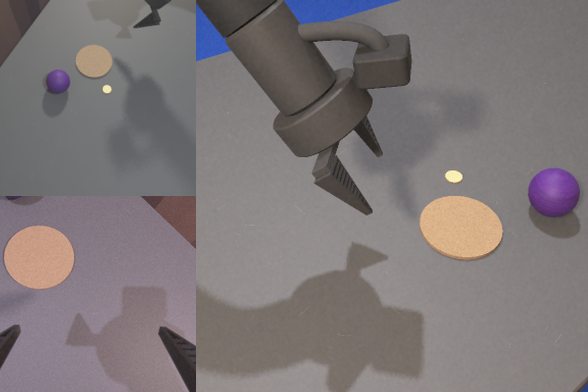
What movement along the gripper's own three axes takes its tips to the coaster at (39, 257)? -> To get to the coaster at (39, 257): 7 centimetres to the left, 2 centimetres up and 13 centimetres forward.
